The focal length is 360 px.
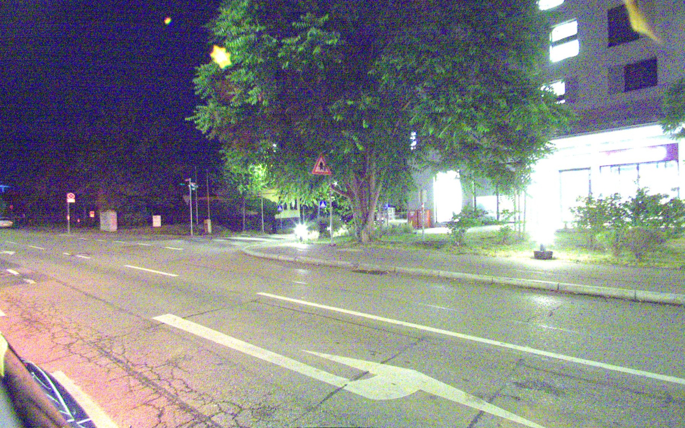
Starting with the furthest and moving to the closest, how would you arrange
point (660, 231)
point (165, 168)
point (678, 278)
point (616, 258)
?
1. point (165, 168)
2. point (616, 258)
3. point (660, 231)
4. point (678, 278)

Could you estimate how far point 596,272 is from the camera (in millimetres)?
6882

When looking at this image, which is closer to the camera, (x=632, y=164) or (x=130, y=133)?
(x=632, y=164)

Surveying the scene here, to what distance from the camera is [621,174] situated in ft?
56.2

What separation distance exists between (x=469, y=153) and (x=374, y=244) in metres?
4.62

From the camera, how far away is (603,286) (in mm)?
5878

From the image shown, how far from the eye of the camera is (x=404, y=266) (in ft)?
27.5

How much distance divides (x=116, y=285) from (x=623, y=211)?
1316 centimetres

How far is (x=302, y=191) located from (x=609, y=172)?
16625mm

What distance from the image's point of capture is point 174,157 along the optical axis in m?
33.7

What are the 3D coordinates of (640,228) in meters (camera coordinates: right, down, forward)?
(7.93, 0.40, 9.32)

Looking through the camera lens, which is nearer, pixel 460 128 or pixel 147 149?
pixel 460 128

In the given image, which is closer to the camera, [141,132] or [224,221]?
[141,132]

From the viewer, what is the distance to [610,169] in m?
17.4

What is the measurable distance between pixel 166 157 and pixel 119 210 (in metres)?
5.79

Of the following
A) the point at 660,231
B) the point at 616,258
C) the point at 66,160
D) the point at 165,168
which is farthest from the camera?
the point at 66,160

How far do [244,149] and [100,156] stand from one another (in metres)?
21.6

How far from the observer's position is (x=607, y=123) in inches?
584

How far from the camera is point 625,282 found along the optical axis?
242 inches

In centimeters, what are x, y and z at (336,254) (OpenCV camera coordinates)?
(-1, 121, 1061)

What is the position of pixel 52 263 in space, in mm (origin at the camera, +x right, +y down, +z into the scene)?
(-8810, 1527, 11007)

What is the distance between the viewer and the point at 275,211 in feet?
131

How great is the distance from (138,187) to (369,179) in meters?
22.6
